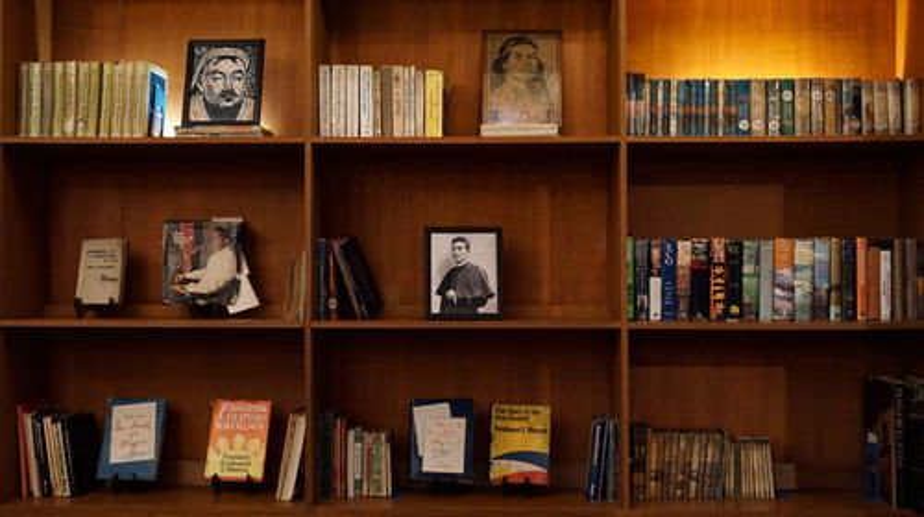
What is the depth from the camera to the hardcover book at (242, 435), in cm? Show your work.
Edge pixels: (238, 400), (238, 482)
Real size across the view ≈ 25.5 cm
Size in pixels = 482 - 400 = 82 px
Focal length ≈ 870 px
Depth = focal length · real size / size in pixels = 870 · 25.5 / 82 = 270.5 cm
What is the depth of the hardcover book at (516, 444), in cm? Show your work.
Edge pixels: (520, 404), (520, 484)
Real size across the view ≈ 24.8 cm
Size in pixels = 484 - 404 = 80 px
Depth = focal length · real size / size in pixels = 870 · 24.8 / 80 = 269.7 cm
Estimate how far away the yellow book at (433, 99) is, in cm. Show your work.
Edge pixels: (434, 69), (434, 137)
Real size across the view ≈ 20.8 cm
Size in pixels = 137 - 69 = 68 px
Depth = focal length · real size / size in pixels = 870 · 20.8 / 68 = 266.1 cm
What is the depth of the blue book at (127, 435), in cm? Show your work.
Edge pixels: (131, 398), (131, 480)
Real size across the view ≈ 25.8 cm
Size in pixels = 480 - 398 = 82 px
Depth = focal length · real size / size in pixels = 870 · 25.8 / 82 = 273.7 cm
